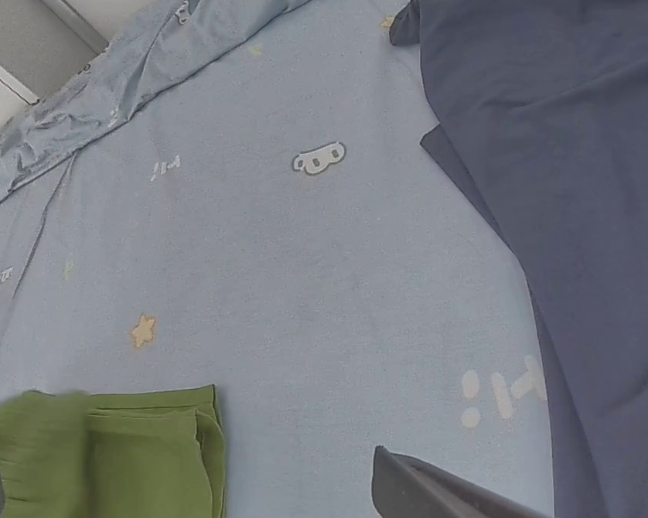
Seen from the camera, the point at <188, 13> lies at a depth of 65.2 centimeters.
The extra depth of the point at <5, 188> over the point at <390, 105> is 41.1 centimeters.
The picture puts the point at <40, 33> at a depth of 120.1 centimeters.
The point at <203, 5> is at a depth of 62.2 centimeters.
